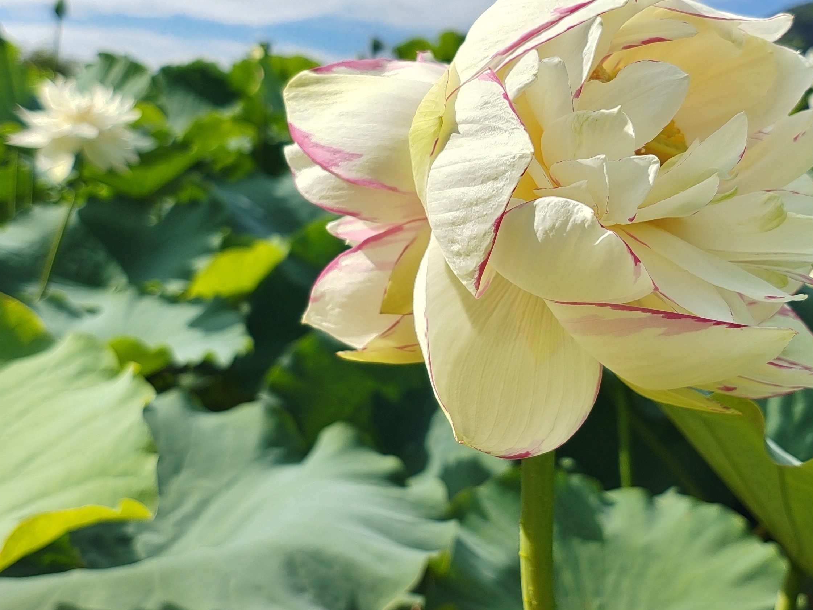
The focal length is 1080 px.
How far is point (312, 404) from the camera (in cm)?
101.2
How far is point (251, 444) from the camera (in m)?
0.873
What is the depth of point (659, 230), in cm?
39.4
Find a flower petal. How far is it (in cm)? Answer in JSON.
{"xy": [667, 343], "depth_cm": 36.0}
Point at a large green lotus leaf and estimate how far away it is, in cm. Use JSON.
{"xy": [236, 543], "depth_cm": 71.6}
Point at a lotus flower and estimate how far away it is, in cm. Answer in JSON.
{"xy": [573, 206], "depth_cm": 35.8}
